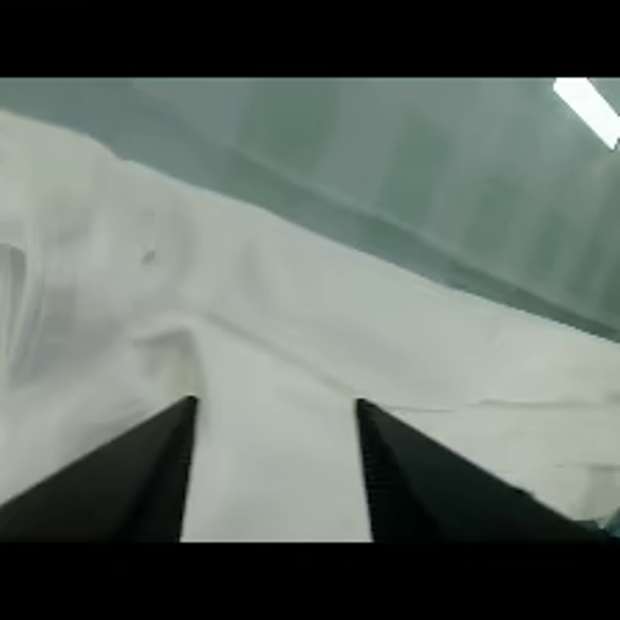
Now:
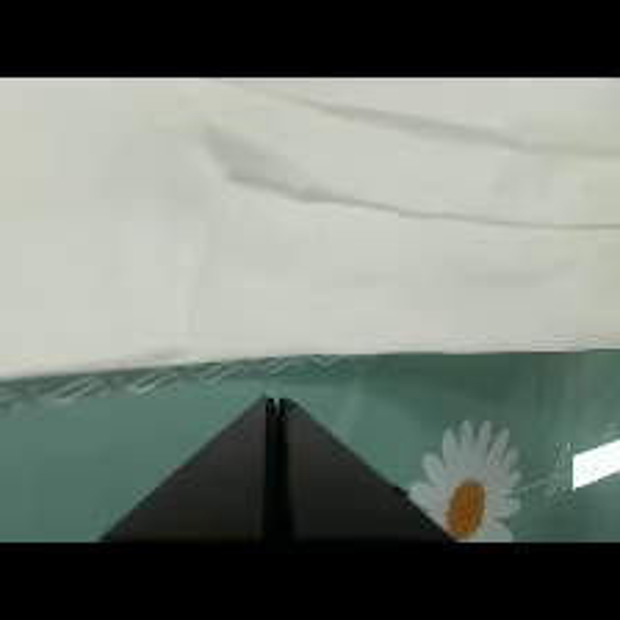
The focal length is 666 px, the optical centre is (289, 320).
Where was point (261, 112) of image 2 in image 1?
[455, 417]
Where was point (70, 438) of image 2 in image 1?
out of view
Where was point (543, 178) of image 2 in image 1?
[579, 437]
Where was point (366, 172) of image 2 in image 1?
[491, 451]
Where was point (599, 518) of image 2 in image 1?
out of view
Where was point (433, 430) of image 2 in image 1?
out of view
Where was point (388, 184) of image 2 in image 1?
[499, 456]
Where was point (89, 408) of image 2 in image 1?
out of view
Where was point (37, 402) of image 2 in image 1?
out of view
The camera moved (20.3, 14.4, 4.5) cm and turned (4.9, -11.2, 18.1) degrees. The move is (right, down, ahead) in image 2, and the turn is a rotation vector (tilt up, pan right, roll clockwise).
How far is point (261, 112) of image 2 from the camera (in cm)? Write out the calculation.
Match in image 1: (455, 417)
Lens distortion: small
With the camera's turn undone = (455, 417) rotated by (-4.9, 11.2, -18.1) degrees = (638, 401)
Disparity in x = 638 - 261 = 377 px
Pixels from centre = 638 - 289 = 349 px
Depth = (focal length * move right - pixels from centre * move ahead) / disparity = (666 * 20.3 - 349 * 4.5) / 377 = (13519.8 - 1570.5) / 377 = 11949.3 / 377 = 31.7 cm
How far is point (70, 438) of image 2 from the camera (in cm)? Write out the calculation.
Match in image 1: out of view, so can't triangulate
Estimated depth ~ 27.2 cm
